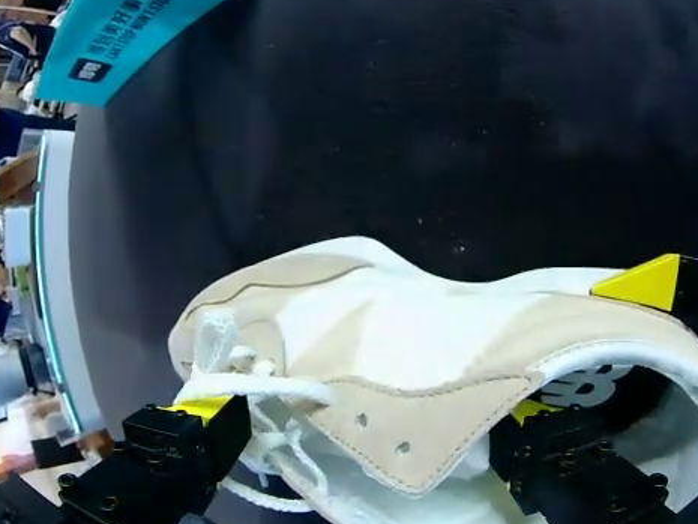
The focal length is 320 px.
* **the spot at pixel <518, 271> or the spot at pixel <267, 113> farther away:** the spot at pixel <267, 113>
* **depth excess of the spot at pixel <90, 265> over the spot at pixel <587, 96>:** 282 mm
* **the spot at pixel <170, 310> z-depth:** 275 mm
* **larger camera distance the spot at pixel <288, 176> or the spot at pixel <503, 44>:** the spot at pixel <288, 176>
